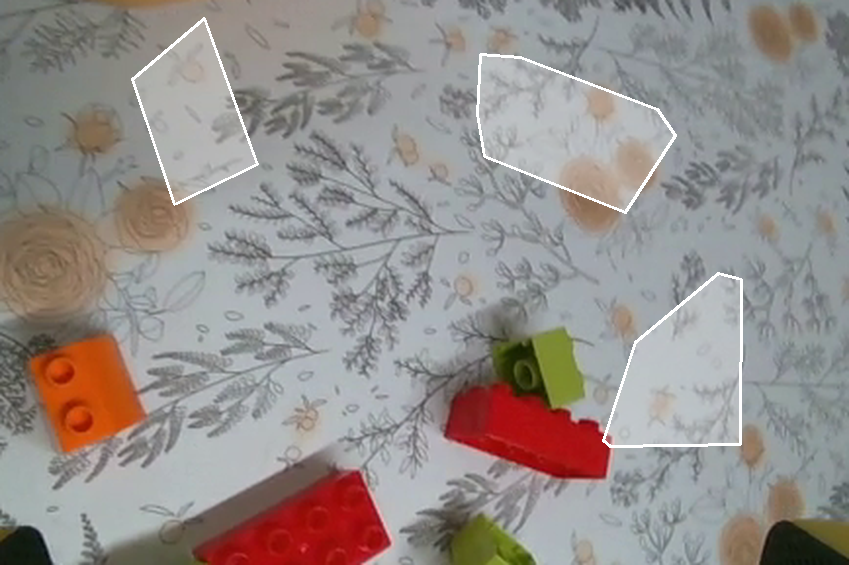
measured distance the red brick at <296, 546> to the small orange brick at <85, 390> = 9.1 cm
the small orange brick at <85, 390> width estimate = 3.1 cm
